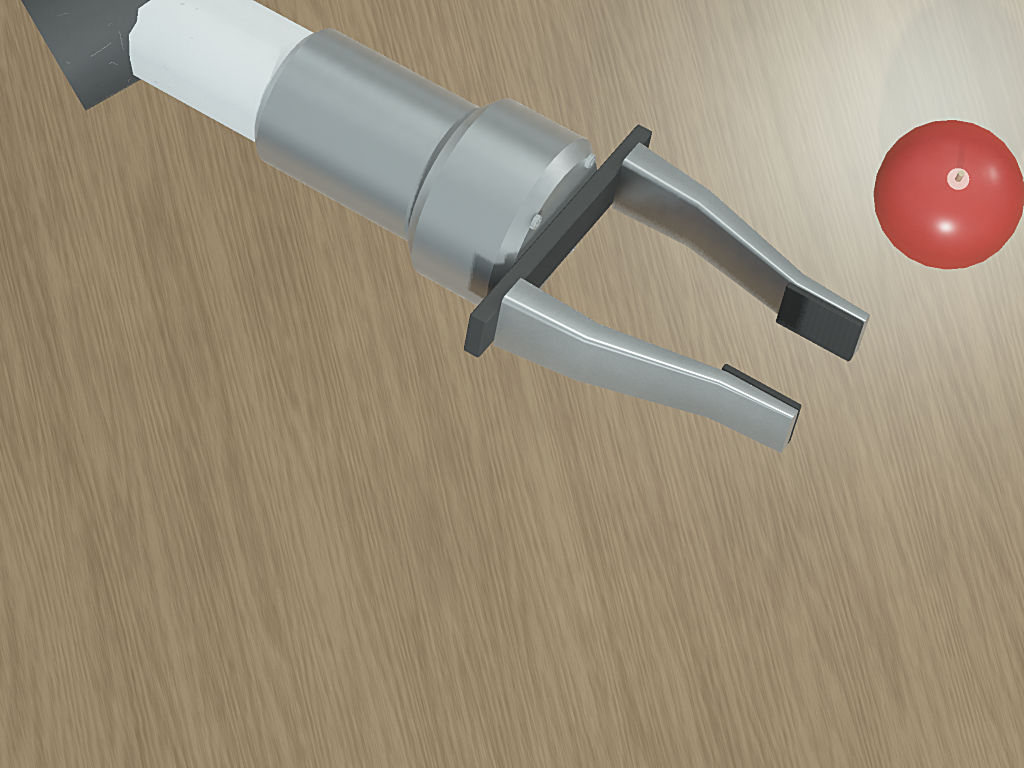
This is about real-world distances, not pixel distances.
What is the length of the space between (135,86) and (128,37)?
0.277m

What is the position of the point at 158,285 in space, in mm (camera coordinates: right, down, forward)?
(-147, -41, 1270)

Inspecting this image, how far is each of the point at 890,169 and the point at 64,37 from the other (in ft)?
1.239

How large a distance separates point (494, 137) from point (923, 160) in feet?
1.003

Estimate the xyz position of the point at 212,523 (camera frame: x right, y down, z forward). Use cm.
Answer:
(-12.3, 5.7, 125.4)

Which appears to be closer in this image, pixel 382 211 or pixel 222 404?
pixel 382 211

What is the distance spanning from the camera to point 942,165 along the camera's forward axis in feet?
3.996

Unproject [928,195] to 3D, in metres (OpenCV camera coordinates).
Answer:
(0.166, -0.075, 1.217)

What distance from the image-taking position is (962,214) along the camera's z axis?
1216 mm

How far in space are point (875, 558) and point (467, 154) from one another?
35.8 cm

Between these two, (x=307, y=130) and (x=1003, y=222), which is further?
(x=1003, y=222)

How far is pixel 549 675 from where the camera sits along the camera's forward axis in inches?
48.91

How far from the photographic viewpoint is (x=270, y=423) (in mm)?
1260

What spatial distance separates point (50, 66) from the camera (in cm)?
128.6

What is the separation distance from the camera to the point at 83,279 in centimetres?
127.1

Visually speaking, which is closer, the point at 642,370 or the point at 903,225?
the point at 642,370

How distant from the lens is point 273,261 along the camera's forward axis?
4.171ft

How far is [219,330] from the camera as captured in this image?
49.87 inches

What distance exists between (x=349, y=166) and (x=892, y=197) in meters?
0.319

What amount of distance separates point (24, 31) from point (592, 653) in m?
0.355

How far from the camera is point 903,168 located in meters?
1.225
